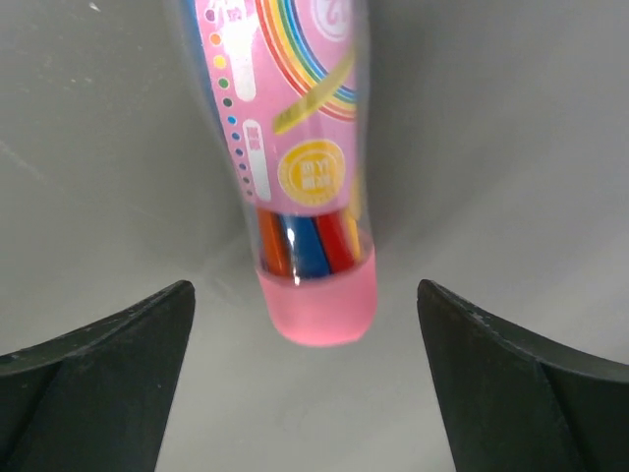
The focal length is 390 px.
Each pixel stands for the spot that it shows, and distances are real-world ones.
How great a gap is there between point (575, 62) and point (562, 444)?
0.136 metres

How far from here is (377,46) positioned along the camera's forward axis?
0.419 feet

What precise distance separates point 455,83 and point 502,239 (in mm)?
77

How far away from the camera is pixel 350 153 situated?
10.6cm

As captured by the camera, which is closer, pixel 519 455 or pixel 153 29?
pixel 519 455

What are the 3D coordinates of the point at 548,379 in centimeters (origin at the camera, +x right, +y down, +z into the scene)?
(4.3, 2.6, 7.0)

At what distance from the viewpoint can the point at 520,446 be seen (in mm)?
79

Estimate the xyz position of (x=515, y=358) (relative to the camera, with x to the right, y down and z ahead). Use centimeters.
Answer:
(4.3, 2.5, 8.1)

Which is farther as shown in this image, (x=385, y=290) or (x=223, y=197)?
(x=385, y=290)

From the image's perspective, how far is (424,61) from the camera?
0.434 feet

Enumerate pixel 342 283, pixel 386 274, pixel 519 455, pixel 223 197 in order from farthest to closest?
1. pixel 386 274
2. pixel 223 197
3. pixel 342 283
4. pixel 519 455

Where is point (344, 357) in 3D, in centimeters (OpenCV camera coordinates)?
(1.6, 6.1, 19.9)

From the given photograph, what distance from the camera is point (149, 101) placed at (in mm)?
126

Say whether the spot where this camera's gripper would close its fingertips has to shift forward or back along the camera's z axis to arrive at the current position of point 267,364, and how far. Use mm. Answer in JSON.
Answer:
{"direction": "forward", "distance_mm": 44}

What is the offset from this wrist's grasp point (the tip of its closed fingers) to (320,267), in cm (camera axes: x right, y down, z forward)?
(0.6, -1.1, -3.0)

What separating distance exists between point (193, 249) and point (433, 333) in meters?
0.097

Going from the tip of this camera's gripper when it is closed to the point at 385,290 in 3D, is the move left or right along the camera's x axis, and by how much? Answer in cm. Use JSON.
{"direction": "right", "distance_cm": 3.7}

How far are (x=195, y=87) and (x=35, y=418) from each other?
0.332 feet

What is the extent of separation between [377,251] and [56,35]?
5.32 inches

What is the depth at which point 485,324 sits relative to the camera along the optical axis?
10.0 centimetres

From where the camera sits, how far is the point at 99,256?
0.493 feet

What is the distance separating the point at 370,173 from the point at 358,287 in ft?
0.156

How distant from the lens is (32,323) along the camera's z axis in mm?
161

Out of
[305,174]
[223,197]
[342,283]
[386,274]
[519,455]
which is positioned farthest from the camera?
[386,274]

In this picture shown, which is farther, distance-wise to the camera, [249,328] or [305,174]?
[249,328]

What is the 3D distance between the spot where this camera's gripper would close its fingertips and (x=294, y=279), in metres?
0.029

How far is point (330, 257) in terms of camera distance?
0.118m
